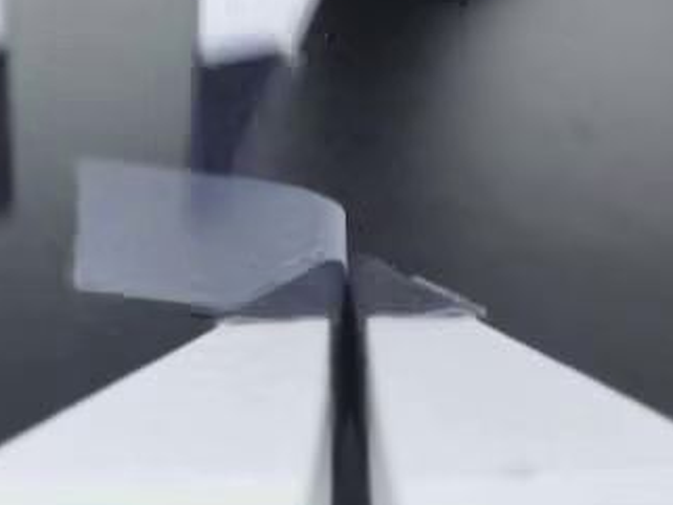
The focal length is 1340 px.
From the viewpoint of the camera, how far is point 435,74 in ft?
1.605

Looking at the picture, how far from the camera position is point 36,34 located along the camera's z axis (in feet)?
1.592

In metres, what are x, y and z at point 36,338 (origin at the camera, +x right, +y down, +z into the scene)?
(-0.087, 0.025, 0.391)

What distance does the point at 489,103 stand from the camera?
1.575 feet

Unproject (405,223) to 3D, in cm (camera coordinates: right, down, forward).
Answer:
(2.3, -1.0, 43.6)

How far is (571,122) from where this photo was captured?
47.7 cm

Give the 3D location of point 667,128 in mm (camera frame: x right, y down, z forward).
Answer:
(119, -45, 479)

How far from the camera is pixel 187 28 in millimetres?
495

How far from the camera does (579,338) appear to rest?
409 mm

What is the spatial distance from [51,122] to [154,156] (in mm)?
38

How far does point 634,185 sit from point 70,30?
20.9 cm

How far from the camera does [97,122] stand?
1.496 feet

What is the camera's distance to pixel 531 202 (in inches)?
17.63

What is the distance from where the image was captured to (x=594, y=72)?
49.8 centimetres
